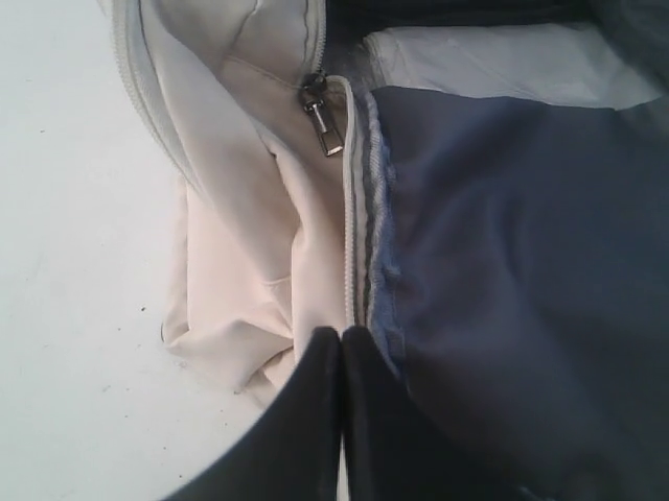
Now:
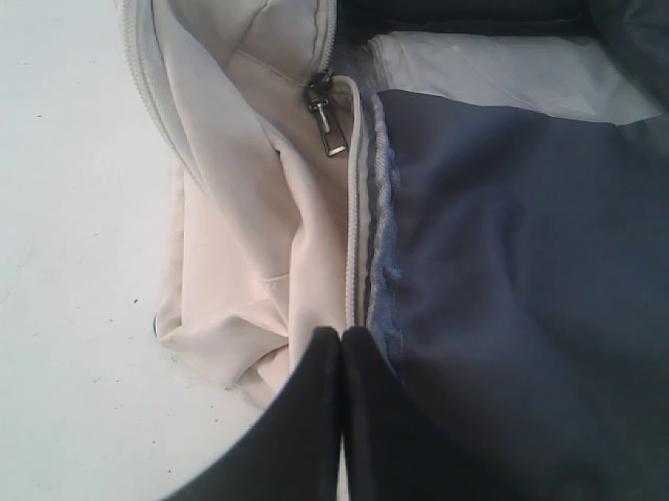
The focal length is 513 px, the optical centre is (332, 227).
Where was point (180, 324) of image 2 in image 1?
[187, 330]
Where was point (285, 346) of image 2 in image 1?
[290, 347]
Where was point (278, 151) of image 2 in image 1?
[274, 154]
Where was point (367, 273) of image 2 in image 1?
[366, 272]
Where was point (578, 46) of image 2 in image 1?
[576, 32]
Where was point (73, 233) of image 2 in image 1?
[79, 244]
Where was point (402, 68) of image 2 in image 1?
[399, 64]
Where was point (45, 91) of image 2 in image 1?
[46, 105]
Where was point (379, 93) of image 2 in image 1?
[373, 91]
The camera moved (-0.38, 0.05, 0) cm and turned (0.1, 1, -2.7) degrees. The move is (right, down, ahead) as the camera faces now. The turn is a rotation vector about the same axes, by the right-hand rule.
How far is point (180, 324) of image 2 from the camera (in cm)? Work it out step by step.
Same point in image 1: (187, 330)
Lens distortion: small
With the camera's turn undone = (187, 330) rotated by (-0.1, -1, 2.7) degrees = (172, 324)
Shift in x = 172 - 180 = -8 px, too small to triangulate
Estimated depth ≈ 25.5 cm
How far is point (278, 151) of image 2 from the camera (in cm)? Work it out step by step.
Same point in image 1: (274, 154)
Lens distortion: small
With the camera's turn undone = (274, 154) rotated by (-0.1, -1, 2.7) degrees = (268, 152)
Shift in x = 268 - 278 = -10 px
Pixels from centre = 268 - 332 = -64 px
Depth = (focal length · move right - pixels from centre · move ahead) / shift = (513 · (-0.38) - (-64) · 0) / (-10) = (-194.94 - 0) / (-10) = -194.94 / (-10) = 19.5 cm
